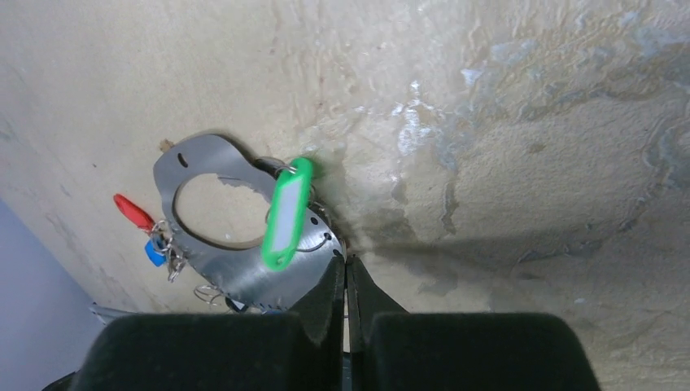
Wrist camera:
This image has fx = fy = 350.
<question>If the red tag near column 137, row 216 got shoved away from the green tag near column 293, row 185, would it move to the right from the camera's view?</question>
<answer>no</answer>
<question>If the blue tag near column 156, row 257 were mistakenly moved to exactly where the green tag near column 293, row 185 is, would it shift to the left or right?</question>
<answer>right</answer>
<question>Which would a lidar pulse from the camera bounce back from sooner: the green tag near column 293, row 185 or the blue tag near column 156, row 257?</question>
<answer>the green tag</answer>
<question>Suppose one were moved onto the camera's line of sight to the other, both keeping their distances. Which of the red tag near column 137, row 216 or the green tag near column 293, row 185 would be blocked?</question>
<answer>the red tag</answer>
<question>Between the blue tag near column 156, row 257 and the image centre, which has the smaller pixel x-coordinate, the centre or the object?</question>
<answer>the object</answer>
